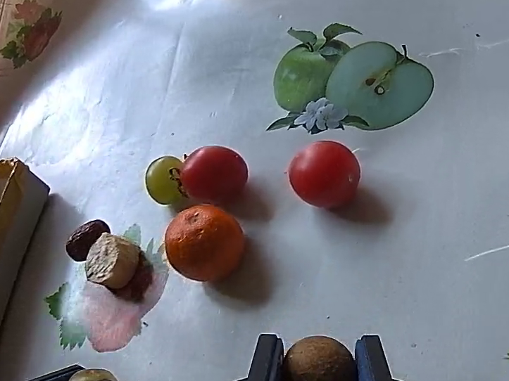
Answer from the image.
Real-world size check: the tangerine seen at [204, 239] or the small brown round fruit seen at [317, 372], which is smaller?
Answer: the small brown round fruit
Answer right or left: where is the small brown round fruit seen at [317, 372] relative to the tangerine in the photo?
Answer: right
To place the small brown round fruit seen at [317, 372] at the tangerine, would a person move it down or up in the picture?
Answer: up
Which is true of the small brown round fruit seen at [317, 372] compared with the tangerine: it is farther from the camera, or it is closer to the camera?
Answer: closer
